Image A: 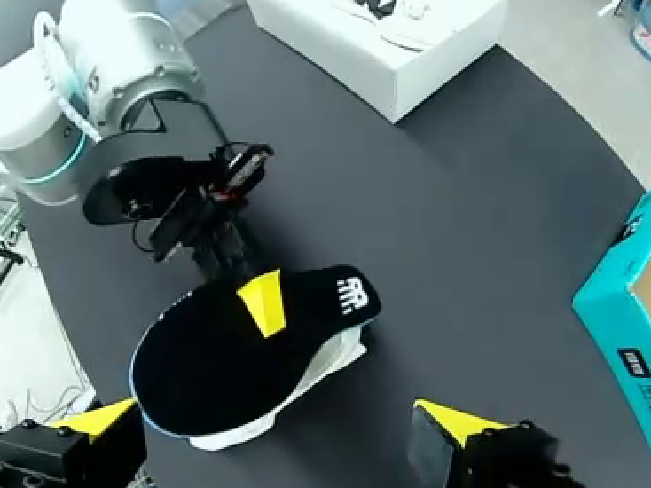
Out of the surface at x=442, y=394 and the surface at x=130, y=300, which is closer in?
The surface at x=442, y=394
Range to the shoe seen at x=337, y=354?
About 422 millimetres
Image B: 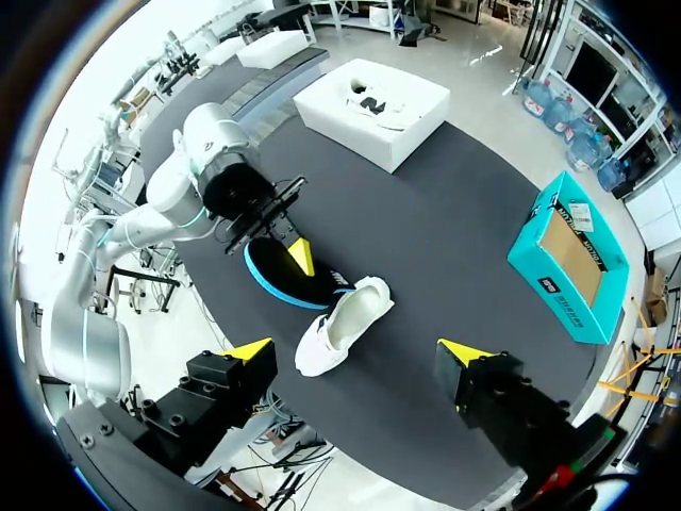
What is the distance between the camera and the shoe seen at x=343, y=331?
About 432 millimetres
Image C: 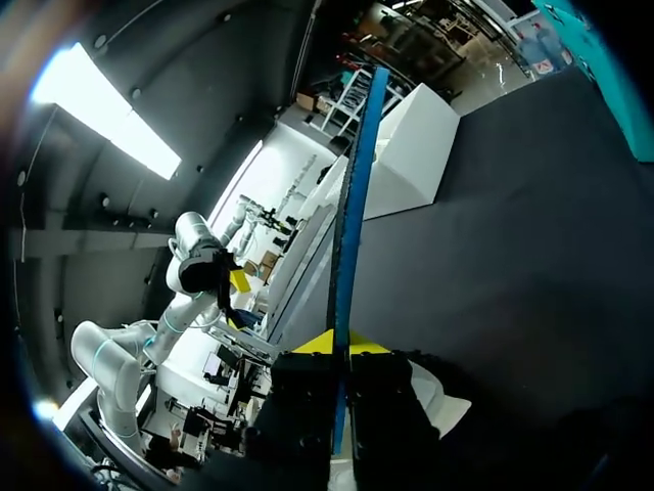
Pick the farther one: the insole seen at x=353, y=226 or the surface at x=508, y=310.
The surface at x=508, y=310
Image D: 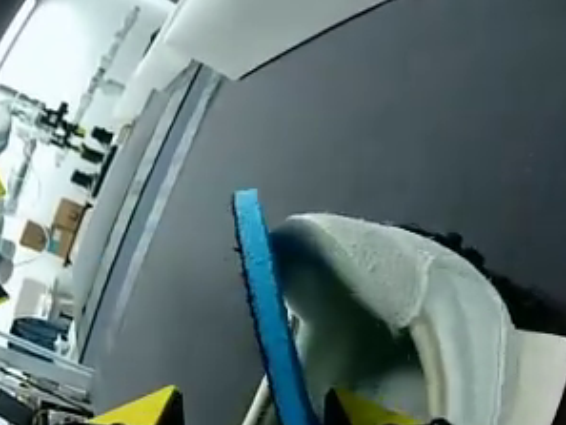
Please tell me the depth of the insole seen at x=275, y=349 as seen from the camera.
About 87 millimetres
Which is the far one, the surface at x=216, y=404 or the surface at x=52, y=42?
The surface at x=52, y=42
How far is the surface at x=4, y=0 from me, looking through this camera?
About 3341 millimetres
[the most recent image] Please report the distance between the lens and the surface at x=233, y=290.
About 375 millimetres
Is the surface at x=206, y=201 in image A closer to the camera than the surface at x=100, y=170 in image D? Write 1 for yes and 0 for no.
1
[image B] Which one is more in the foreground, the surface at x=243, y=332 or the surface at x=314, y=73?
The surface at x=243, y=332
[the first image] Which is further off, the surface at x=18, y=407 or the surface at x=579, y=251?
The surface at x=18, y=407
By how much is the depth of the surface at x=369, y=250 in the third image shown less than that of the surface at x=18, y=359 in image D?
968 millimetres
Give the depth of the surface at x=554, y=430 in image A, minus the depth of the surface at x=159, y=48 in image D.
-841 millimetres
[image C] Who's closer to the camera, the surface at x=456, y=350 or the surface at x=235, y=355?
The surface at x=456, y=350
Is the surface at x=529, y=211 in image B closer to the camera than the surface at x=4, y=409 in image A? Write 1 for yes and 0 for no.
1
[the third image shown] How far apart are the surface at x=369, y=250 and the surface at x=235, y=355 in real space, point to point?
About 2119 millimetres
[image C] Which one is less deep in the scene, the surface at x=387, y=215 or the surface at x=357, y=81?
The surface at x=387, y=215
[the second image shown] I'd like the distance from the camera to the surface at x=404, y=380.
About 480 millimetres
